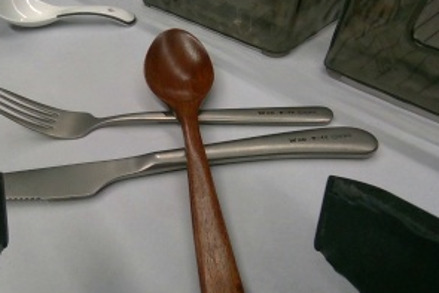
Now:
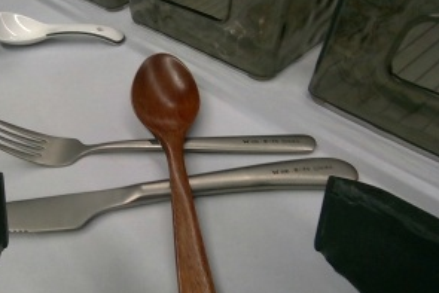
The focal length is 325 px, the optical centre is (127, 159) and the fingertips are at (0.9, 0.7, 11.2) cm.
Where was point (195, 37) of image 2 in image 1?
[207, 17]
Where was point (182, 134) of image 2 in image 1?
[196, 105]
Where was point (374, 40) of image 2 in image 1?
[396, 10]
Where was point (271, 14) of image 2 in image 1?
out of view
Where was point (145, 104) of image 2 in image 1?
[158, 78]
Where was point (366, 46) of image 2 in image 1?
[386, 17]
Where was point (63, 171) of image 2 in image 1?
[75, 143]
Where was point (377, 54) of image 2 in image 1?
[400, 23]
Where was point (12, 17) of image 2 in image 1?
out of view
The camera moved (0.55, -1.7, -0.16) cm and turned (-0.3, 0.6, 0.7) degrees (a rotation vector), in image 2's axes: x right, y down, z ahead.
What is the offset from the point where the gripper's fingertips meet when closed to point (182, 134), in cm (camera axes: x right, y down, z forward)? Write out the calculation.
Match in image 1: (196, 105)
Lens distortion: small
Without the rotation = (196, 105) rotated by (0.3, -0.6, -0.7) degrees = (192, 103)
Shift in y = 103 - 134 = -31 px
Pixels from centre = 103 - 159 = -56 px
Depth = (focal length * move down - pixels from centre * move ahead) / shift = (325 * (-1.7) - (-56) * (-0.16)) / (-31) = (-552.5 - 8.96) / (-31) = -561.46 / (-31) = 18.1 cm
Right of the camera = (x - centre x) * depth / focal length = (182 - 127) * 18.1 / 325 = 3.1 cm
Down from the camera = (y - centre y) * depth / focal length = (134 - 159) * 18.1 / 325 = -1.4 cm
Offset = (right, down, depth) - fingertips = (3.1, -1.4, 18.1) - (0.9, 0.7, 11.2) = (2.2, -2.1, 6.9) cm
Would closing now pinch that exact spot? no
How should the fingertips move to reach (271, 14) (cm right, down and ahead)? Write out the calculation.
Match in image 1: out of view, so can't triangulate
Estimated depth: about 18.3 cm
Right of the camera: about 8.2 cm
Down from the camera: about -8.3 cm
Offset = (right, down, depth) - fingertips = (8.2, -8.3, 18.3) - (0.9, 0.7, 11.2) = (7.3, -9.0, 7.1) cm
Would closing now pinch that exact spot? no
